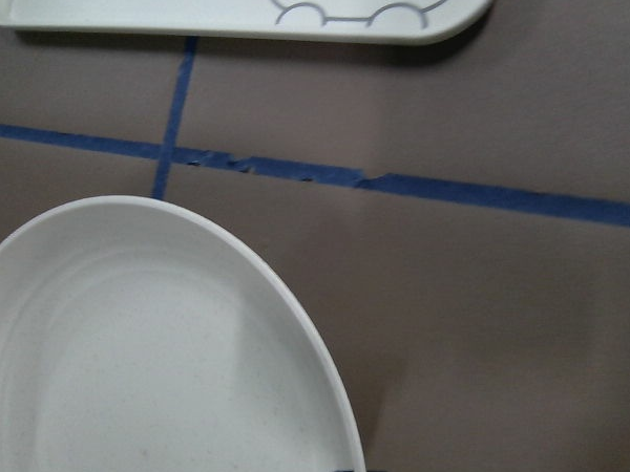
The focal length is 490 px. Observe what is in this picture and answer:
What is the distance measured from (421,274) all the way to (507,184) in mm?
54

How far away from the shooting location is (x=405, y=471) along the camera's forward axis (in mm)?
211

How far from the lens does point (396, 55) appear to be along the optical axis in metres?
0.236

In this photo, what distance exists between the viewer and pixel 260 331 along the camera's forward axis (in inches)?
7.04

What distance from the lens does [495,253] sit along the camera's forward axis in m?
0.207

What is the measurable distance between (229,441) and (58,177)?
232 millimetres

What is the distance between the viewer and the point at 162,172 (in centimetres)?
28.9

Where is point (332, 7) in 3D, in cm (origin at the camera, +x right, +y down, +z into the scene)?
(0.9, -11.8, 25.1)

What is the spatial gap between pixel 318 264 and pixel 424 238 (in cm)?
5.4

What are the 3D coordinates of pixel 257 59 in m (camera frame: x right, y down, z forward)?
(-0.032, -0.098, 0.270)

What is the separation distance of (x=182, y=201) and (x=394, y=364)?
14.9 centimetres

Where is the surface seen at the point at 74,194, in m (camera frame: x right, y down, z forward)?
(-0.157, -0.027, 0.318)

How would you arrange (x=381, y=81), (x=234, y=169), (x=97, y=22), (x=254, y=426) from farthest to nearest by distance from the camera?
1. (x=97, y=22)
2. (x=234, y=169)
3. (x=381, y=81)
4. (x=254, y=426)

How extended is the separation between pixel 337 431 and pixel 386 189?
11.4 cm

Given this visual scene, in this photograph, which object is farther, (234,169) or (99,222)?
(234,169)

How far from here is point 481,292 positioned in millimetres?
208

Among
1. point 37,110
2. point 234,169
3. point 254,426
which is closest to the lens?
point 254,426

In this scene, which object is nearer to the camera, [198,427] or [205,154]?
[198,427]

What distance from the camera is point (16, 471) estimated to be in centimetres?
21.5

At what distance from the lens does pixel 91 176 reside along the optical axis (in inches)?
12.31

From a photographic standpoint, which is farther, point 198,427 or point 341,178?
point 341,178

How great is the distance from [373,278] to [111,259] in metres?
0.114

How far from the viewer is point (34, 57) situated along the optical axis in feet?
1.152
